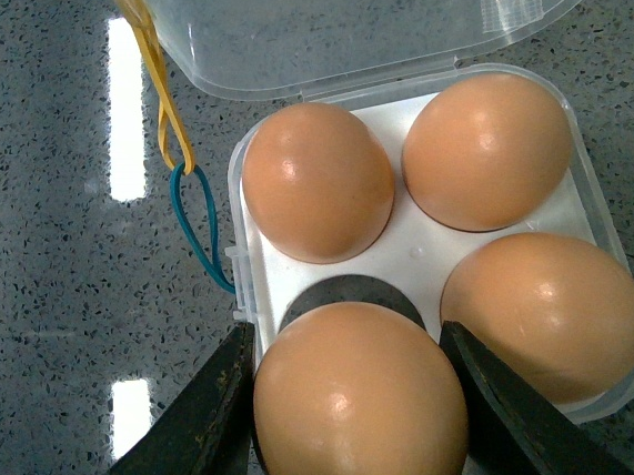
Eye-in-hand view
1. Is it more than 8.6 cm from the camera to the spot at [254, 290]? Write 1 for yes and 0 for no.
1
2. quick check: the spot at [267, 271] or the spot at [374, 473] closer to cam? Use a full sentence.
From the camera's viewpoint, the closer of the spot at [267, 271] and the spot at [374, 473] is the spot at [374, 473].
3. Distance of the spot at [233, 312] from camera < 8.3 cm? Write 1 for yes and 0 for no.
0
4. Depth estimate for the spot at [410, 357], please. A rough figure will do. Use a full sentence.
The z-distance from the camera to the spot at [410, 357] is 8 cm.
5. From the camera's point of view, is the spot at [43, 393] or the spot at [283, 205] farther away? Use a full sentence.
From the camera's viewpoint, the farther of the spot at [283, 205] and the spot at [43, 393] is the spot at [43, 393].
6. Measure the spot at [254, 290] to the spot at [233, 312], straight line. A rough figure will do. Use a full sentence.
The straight-line distance between the spot at [254, 290] and the spot at [233, 312] is 4 cm.
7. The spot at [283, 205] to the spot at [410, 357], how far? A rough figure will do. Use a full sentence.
The distance from the spot at [283, 205] to the spot at [410, 357] is 5 cm.
